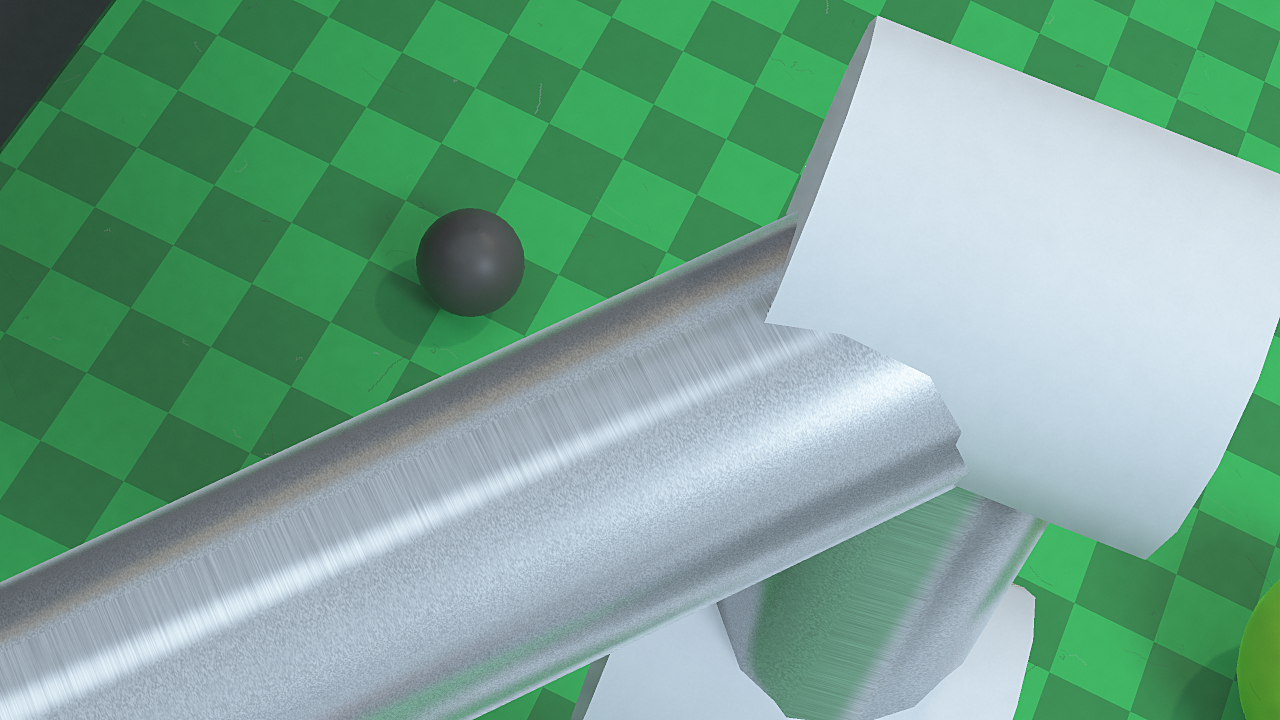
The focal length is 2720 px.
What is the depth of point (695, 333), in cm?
50.1
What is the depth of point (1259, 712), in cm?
82.6
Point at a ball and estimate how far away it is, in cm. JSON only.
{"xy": [470, 262], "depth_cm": 85.3}
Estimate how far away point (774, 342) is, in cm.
49.9
